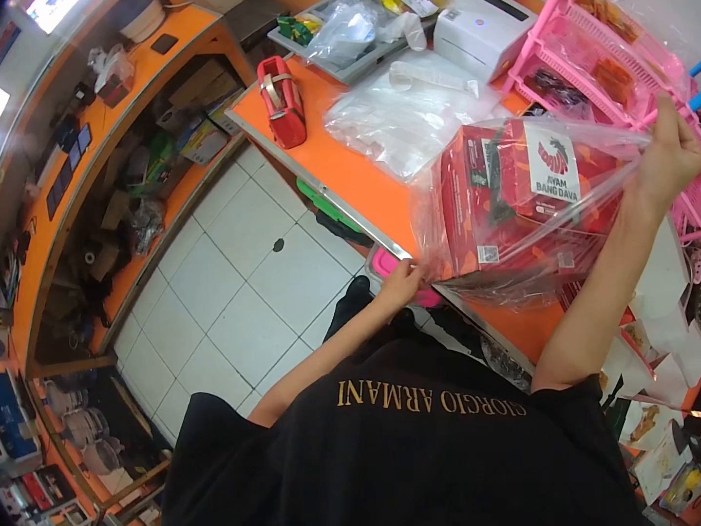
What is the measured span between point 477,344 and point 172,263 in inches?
67.87

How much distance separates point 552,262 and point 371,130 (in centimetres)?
39.5

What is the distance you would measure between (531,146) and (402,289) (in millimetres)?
270

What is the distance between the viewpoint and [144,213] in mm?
1315

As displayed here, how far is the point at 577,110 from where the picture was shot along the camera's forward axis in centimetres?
49.8

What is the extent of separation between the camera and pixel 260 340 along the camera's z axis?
1.450 metres

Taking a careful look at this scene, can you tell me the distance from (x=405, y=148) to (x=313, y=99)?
0.248 m

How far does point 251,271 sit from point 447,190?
4.403ft

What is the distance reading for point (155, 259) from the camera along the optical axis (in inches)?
60.39

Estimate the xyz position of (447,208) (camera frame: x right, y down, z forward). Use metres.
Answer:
(0.117, -0.067, 0.347)

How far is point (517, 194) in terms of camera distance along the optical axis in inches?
9.25

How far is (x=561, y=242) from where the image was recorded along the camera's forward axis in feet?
0.928

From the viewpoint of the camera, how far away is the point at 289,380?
0.396 m

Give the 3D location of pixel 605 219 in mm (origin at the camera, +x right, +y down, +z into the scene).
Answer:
(265, -46, 226)

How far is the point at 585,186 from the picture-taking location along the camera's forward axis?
0.760ft

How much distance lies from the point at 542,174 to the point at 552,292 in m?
0.361

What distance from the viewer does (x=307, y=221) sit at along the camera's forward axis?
1521 millimetres

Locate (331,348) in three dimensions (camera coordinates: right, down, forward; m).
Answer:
(-0.028, 0.118, 0.403)
